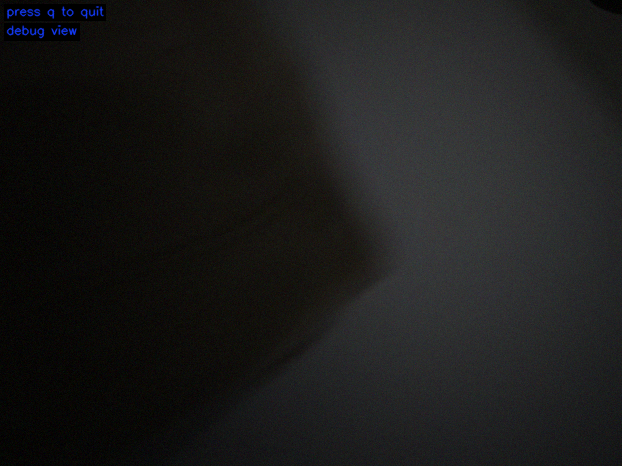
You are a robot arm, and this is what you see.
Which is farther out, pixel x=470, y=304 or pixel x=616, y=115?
pixel x=616, y=115
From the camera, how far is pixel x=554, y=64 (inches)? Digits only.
26.0
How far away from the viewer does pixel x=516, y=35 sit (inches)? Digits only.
24.9
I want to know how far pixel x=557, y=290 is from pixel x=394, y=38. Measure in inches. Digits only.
7.3
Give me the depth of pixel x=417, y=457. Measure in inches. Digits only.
14.1
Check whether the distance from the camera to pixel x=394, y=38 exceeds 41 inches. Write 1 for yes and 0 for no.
0
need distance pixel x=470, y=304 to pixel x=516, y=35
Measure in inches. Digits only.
11.3
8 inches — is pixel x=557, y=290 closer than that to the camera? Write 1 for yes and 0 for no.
0
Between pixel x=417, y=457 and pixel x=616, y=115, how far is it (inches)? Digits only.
16.3
